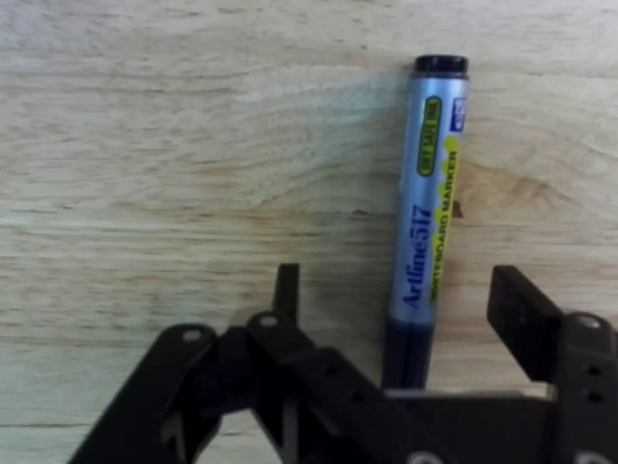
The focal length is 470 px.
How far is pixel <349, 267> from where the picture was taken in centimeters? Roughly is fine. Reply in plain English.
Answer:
Roughly 18 cm from the viewpoint.
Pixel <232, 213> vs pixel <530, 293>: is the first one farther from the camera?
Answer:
yes
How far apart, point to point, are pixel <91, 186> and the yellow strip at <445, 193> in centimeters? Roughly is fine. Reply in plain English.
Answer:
Best guess: 12 cm.
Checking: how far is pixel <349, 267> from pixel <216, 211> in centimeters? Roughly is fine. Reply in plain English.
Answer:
They're about 5 cm apart.
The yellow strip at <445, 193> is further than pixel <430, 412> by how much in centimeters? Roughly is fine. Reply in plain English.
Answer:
It's 6 cm farther away.
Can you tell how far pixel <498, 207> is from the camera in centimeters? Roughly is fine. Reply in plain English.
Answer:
About 17 cm from the camera.
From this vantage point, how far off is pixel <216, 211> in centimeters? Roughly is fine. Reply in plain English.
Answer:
About 17 cm from the camera.
